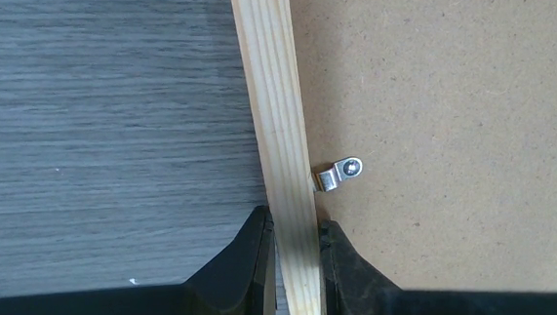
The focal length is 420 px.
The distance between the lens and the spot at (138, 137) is 5.5 in.
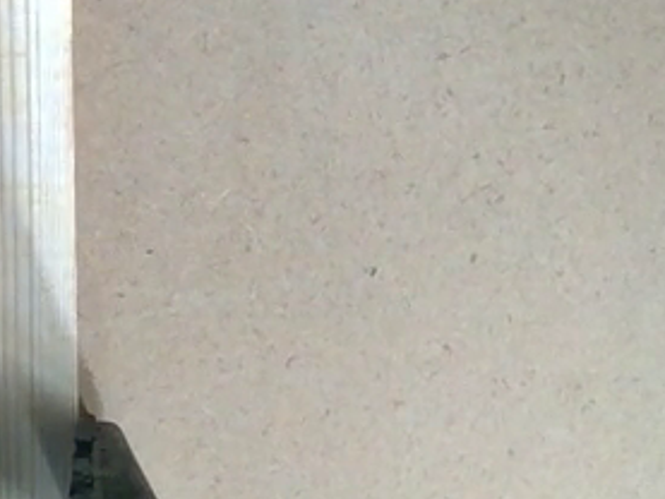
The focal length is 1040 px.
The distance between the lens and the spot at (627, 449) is 8.0 in.
